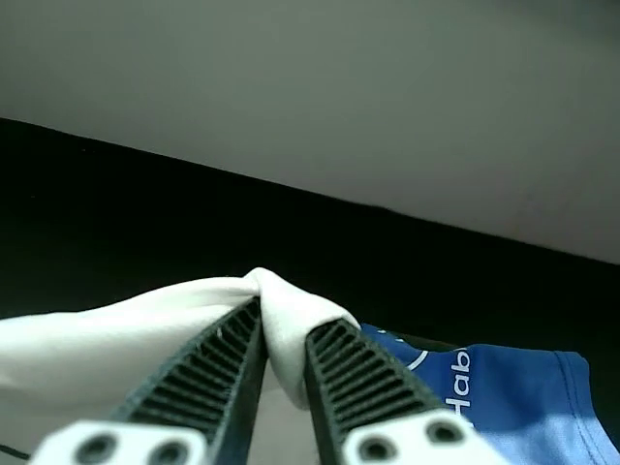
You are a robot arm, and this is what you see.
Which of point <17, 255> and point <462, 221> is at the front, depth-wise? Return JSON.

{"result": "point <17, 255>"}

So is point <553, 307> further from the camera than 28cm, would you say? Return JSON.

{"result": true}

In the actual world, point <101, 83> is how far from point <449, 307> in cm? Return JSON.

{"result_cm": 36.1}

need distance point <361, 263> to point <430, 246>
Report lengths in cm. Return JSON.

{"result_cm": 7.8}

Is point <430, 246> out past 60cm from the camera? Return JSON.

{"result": false}

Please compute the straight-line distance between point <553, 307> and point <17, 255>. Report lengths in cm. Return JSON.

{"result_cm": 46.1}

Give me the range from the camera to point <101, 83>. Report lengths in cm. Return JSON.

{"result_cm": 38.3}

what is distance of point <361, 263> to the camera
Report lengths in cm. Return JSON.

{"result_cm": 39.8}

